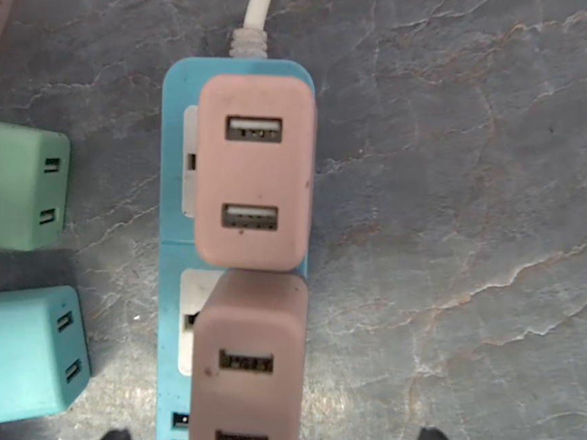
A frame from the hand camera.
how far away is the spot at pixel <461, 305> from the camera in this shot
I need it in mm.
179 mm
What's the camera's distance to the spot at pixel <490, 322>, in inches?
7.1 in
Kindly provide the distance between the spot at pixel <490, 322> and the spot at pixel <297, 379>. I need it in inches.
4.1 in
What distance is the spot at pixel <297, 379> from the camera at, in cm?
10.6 cm
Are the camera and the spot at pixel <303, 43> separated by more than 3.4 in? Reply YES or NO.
YES
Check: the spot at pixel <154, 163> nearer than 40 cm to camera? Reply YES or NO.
YES
